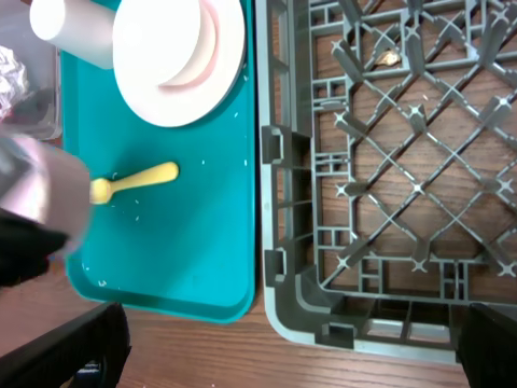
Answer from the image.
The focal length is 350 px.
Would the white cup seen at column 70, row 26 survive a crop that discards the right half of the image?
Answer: yes
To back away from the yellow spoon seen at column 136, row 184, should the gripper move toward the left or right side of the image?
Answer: right
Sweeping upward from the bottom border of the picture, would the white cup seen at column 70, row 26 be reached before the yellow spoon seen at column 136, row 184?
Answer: no
